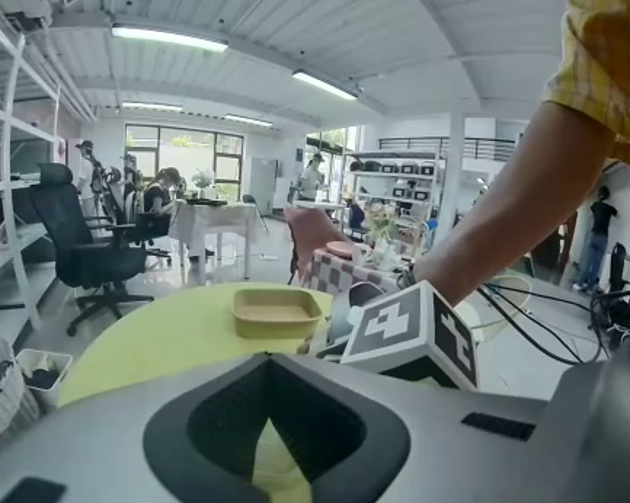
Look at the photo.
distance from the spot at pixel [224, 133] to the spot at pixel [272, 214]?
Options: 819 centimetres | 134 centimetres | 245 centimetres | 448 centimetres
245 centimetres
I need to know if the spot at pixel [288, 144] is closer than 400 centimetres to the camera.
Options: No | Yes
No
What depth does the camera see the spot at pixel [272, 214] at?
Options: 368 centimetres | 165 centimetres | 246 centimetres | 551 centimetres
551 centimetres
So which is further, the spot at pixel [390, 371] or the spot at pixel [224, 133]?
Options: the spot at pixel [390, 371] | the spot at pixel [224, 133]
the spot at pixel [224, 133]
which is deeper the spot at pixel [72, 317] or the spot at pixel [408, 130]
Options: the spot at pixel [408, 130] | the spot at pixel [72, 317]
the spot at pixel [408, 130]
Could you work out the distance between the spot at pixel [72, 317] and the spot at pixel [390, 371]?
Options: 384 centimetres | 206 centimetres | 111 centimetres
206 centimetres
